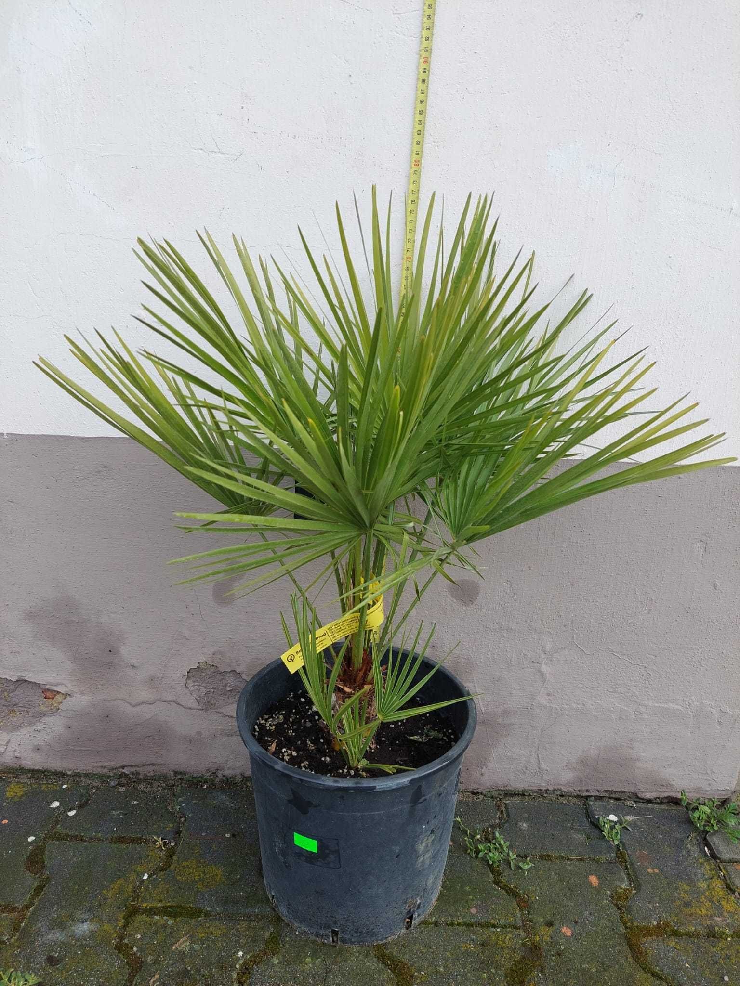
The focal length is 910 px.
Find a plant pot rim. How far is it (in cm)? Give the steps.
Location: (351, 782)
Edges: (241, 734), (466, 748)
Size in pixels = √((466 - 241)² + (748 - 734)²) = 225 px
True size ≈ 29.7 cm
Distance = focal length · true size / size in pixels = 910 · 29.7 / 225 = 120.1 cm
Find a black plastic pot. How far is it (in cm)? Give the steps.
Location: (353, 826)
Edges: (278, 661), (371, 942)
Size in pixels = √((371 - 278)² + (942 - 661)²) = 296 px
True size ≈ 41.1 cm
Distance = focal length · true size / size in pixels = 910 · 41.1 / 296 = 126.4 cm
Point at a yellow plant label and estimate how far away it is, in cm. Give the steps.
Location: (336, 633)
Edges: (283, 663), (382, 606)
Size in pixels = √((382 - 283)² + (663 - 606)²) = 114 px
True size ≈ 15.0 cm
Distance = focal length · true size / size in pixels = 910 · 15.0 / 114 = 119.7 cm
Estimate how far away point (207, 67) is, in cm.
130.0
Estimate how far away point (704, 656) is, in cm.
152.4
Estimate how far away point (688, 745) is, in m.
1.58
